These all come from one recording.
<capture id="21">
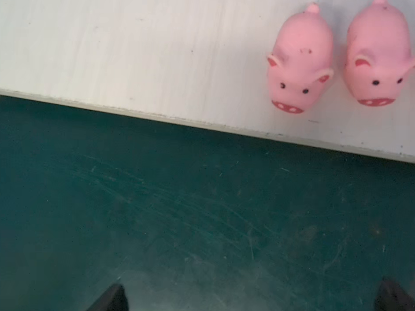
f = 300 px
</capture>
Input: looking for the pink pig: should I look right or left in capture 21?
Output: Right
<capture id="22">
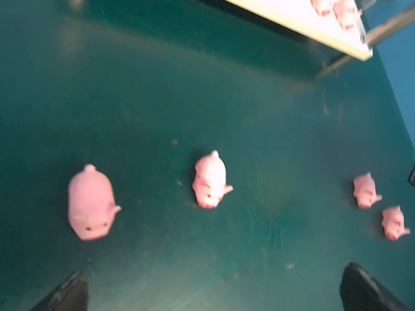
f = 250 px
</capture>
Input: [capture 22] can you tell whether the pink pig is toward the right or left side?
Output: Left
